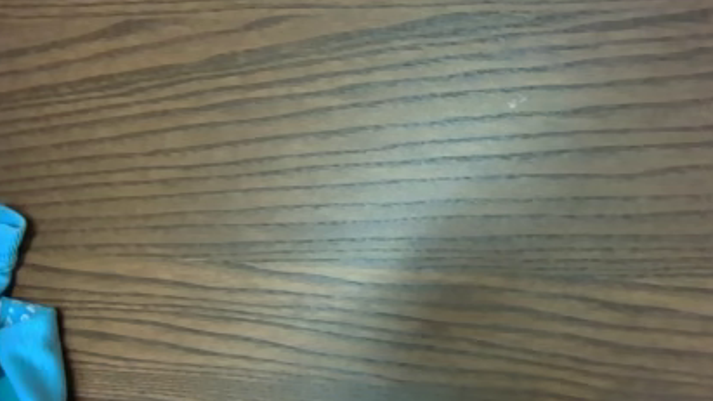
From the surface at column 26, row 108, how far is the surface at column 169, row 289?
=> The direct distance between the surface at column 26, row 108 and the surface at column 169, row 289 works out to 121 mm.
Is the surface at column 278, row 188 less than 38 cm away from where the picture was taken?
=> yes
